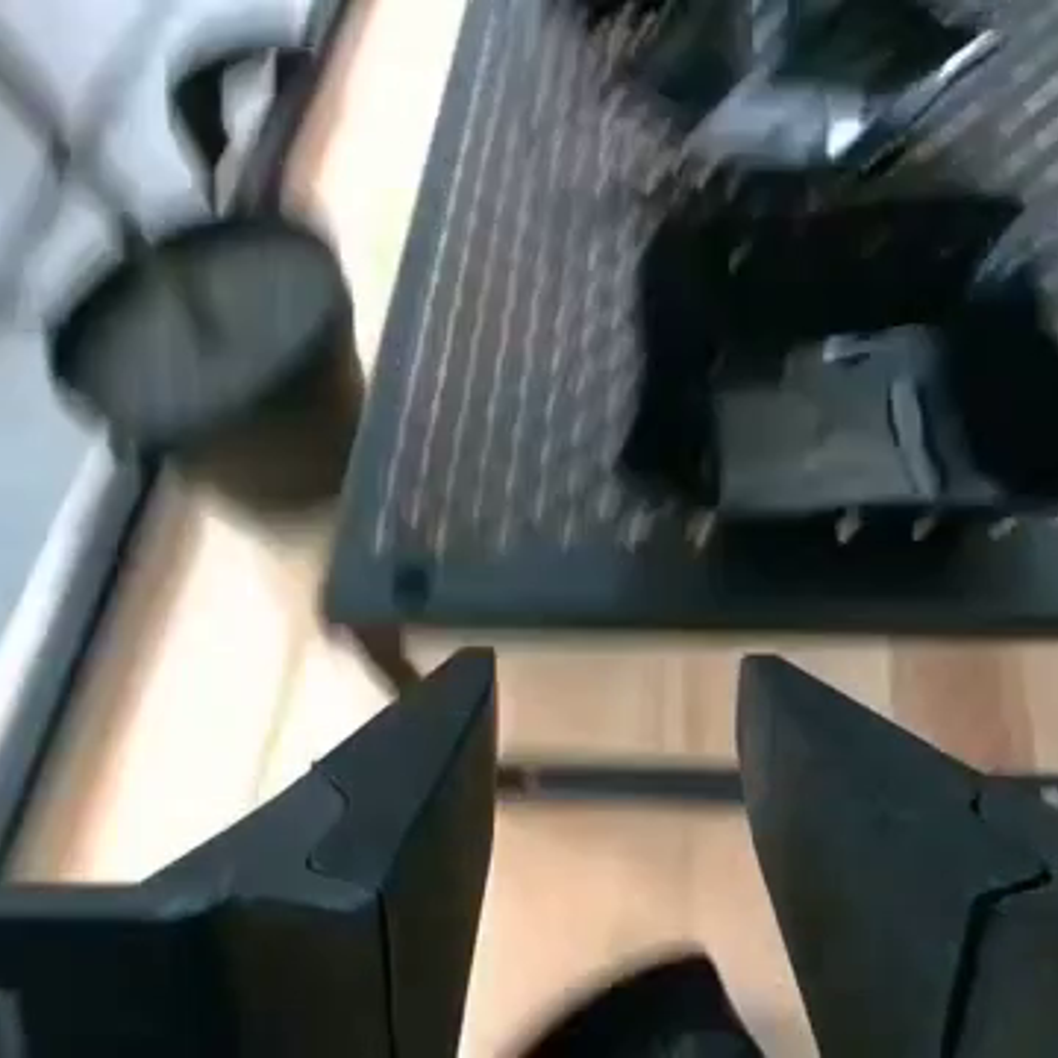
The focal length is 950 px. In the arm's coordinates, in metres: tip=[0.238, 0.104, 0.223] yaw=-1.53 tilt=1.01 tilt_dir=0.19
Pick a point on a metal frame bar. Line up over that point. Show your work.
Metal frame bar: at (545, 780)
Where the gripper would land: (758, 1043)
Offset right in the image ≈ -0.065 m
Offset up in the image ≈ 0.087 m
Image right, in the arm's axes = (cos(yaw), sin(yaw)) = (cos(-1.53), sin(-1.53)) = (0.041, -0.999)
Image up, in the arm's axes = (-sin(yaw), cos(yaw)) = (0.999, 0.041)
Move = offset right * image right + offset up * image up = -0.065 * (0.041, -0.999) + 0.087 * (0.999, 0.041) = (0.084, 0.069) m
New position = tip + move = (0.238, 0.104) + (0.084, 0.069) = (0.322, 0.173) m
Distance to move = sqrt(0.084^2 + 0.069^2) = 0.109 m
Already lined up (within 0.02 m)? 0.109 >= 0.02, so no
